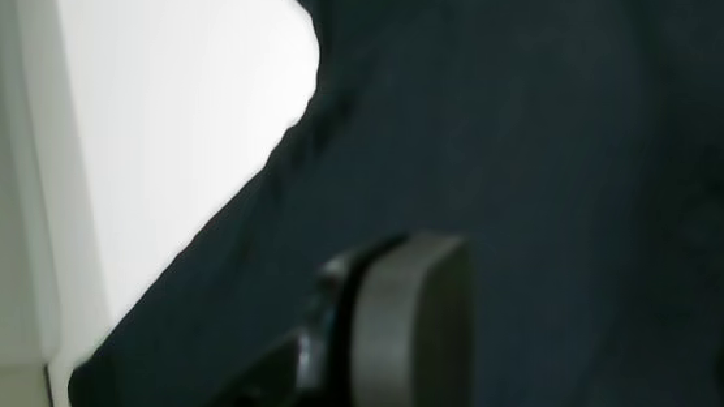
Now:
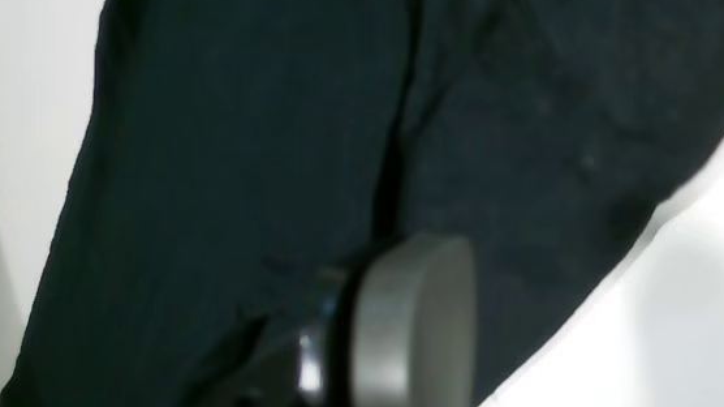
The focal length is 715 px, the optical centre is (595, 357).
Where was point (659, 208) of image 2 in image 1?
out of view
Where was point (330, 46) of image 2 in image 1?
[597, 375]
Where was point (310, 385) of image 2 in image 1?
on the gripper
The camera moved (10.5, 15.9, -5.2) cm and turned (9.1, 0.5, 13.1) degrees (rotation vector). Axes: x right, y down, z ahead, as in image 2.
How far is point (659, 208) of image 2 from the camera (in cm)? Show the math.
Same point in image 1: out of view, so can't triangulate
Estimated depth: about 18.7 cm
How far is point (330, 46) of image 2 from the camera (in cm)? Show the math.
Same point in image 1: (597, 375)
Lens distortion: small
With the camera's turn undone = (597, 375) rotated by (-9.1, -0.5, -13.1) degrees = (608, 489)
Disparity in y = 489 - 46 = 443 px
Pixels from centre = 489 - 357 = 132 px
Depth = (focal length * move down - pixels from centre * move ahead) / disparity = (715 * 15.9 - 132 * (-5.2)) / 443 = (11368.5 - (-686.4)) / 443 = 12054.9 / 443 = 27.2 cm
